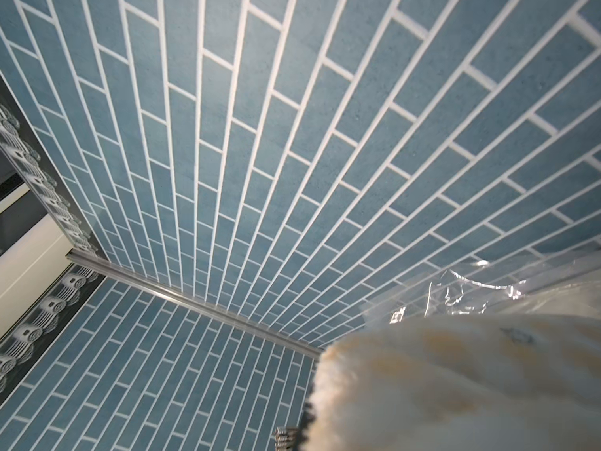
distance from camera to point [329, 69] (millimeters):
279
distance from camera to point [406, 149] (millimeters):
312
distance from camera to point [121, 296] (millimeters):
910
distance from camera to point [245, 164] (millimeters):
415
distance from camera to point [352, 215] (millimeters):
425
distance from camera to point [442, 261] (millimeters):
438
